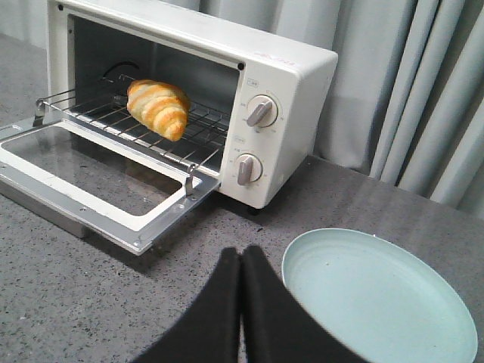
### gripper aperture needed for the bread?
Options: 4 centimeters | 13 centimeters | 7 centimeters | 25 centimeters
7 centimeters

